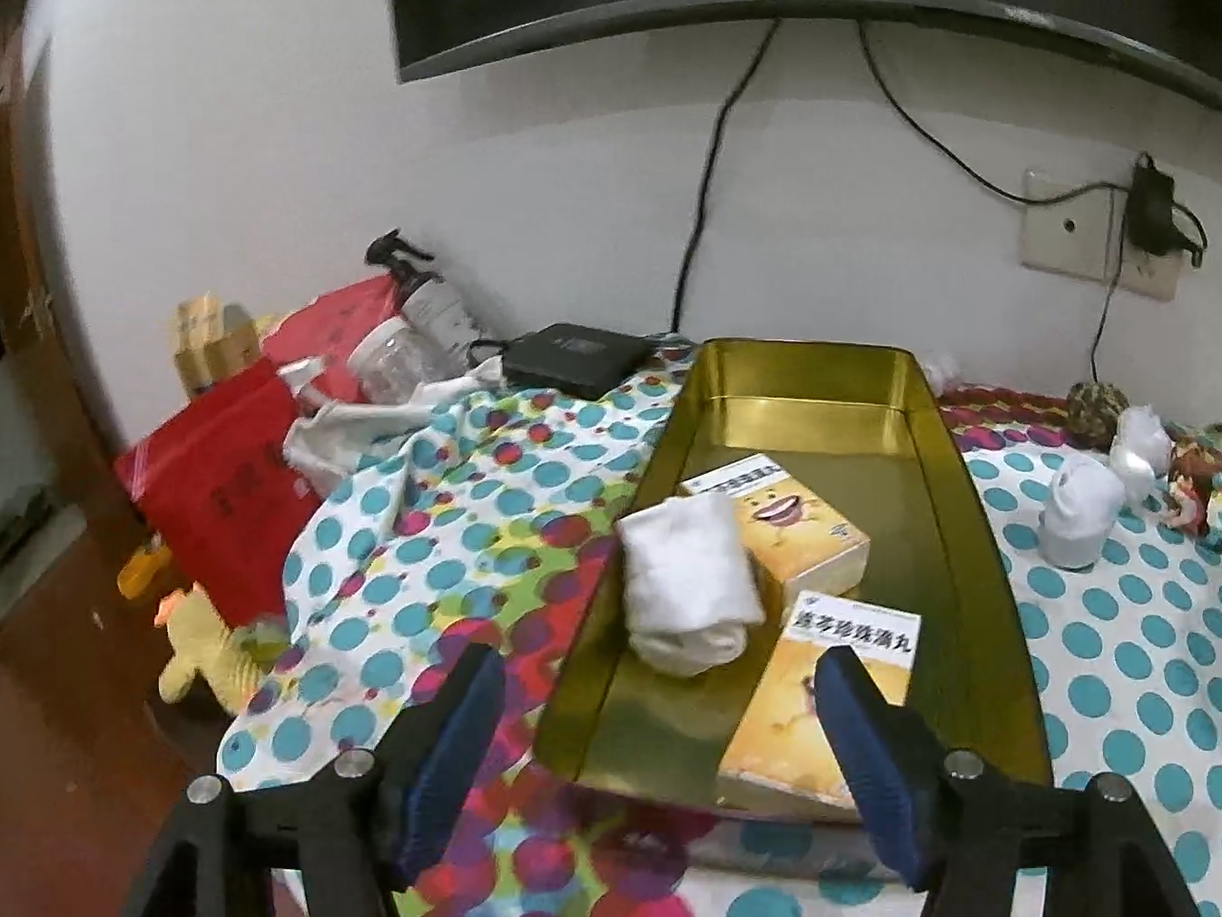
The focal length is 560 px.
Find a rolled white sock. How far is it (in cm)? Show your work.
Location: (691, 585)
Edges: (663, 501), (707, 670)
Span in pixels = sqrt((707 - 663)**2 + (670 - 501)**2) = 175 px
Real span ~ 6.6 cm
Depth = focal length * real span / span in pixels = 560 * 6.6 / 175 = 21.1 cm
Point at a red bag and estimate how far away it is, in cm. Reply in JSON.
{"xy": [223, 464], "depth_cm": 32.1}
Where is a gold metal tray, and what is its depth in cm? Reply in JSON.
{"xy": [968, 499], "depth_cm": 23.4}
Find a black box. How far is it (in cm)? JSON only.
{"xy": [572, 354], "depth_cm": 47.9}
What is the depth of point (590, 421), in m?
0.419
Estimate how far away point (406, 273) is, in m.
0.499
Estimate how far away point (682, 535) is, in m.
0.203
